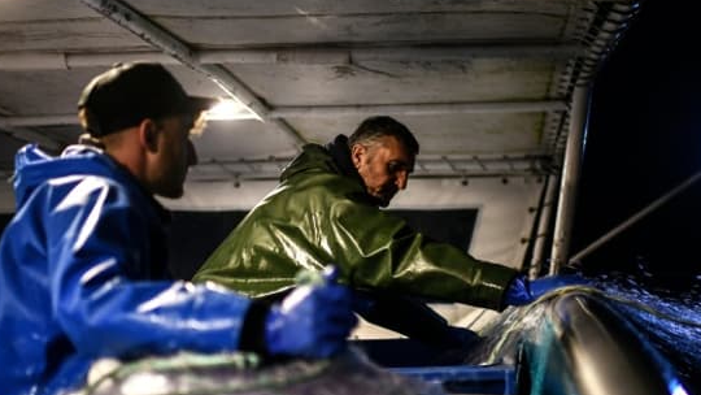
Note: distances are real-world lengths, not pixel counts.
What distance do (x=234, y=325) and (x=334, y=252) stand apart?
1.41 m

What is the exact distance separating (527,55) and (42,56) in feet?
11.2

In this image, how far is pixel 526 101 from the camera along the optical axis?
192 inches

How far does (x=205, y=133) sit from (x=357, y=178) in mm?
3411

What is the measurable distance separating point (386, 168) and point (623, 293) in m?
1.41

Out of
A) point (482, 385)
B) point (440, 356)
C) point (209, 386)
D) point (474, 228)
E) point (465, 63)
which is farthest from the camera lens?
point (474, 228)

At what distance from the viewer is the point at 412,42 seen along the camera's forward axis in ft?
13.0

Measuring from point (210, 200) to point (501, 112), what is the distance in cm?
366

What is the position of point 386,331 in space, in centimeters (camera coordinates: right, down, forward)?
(44, 162, 688)

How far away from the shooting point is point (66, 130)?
6.20 meters

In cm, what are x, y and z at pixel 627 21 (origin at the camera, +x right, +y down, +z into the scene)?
(164, -104, 331)

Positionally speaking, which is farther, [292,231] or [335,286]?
[292,231]

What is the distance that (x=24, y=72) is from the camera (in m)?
4.73

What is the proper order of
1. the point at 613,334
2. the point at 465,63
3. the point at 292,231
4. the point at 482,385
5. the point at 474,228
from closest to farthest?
the point at 613,334
the point at 482,385
the point at 292,231
the point at 465,63
the point at 474,228

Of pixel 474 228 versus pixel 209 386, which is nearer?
pixel 209 386

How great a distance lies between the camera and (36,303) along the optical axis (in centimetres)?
148

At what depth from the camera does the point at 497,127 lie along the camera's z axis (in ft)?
18.0

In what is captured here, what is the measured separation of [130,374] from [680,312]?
2707 millimetres

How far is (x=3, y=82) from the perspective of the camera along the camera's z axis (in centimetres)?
499

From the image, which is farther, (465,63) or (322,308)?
(465,63)

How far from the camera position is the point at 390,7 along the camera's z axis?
348 cm

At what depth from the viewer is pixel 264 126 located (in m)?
5.86

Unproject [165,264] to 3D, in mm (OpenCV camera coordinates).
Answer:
(-537, 197, 1733)
